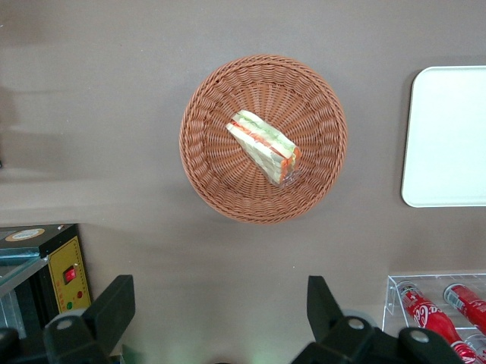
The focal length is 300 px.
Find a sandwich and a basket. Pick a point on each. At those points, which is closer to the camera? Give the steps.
Sandwich: at (264, 145), depth ~ 46.4 cm
Basket: at (220, 190), depth ~ 56.2 cm
Comparison: 46.4 < 56.2
Answer: sandwich
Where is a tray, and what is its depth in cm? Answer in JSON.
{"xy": [448, 136], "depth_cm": 56.2}
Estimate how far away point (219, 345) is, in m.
0.672
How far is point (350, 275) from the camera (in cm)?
63.1
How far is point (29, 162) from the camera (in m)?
0.576
